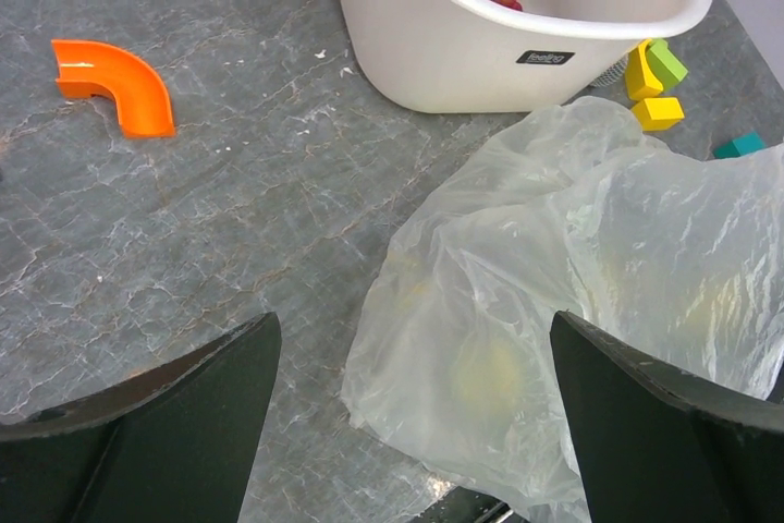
(1) Relative to the gripper, how far over to the left or right is the plastic bag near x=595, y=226? Roughly is fine. Write numbers in words.
Solution: One hundred four millimetres right.
(2) How far does the hand need to go straight ahead to be even with the plastic bag? Roughly is fine. Write numbers in words.
Solution: One hundred eleven millimetres.
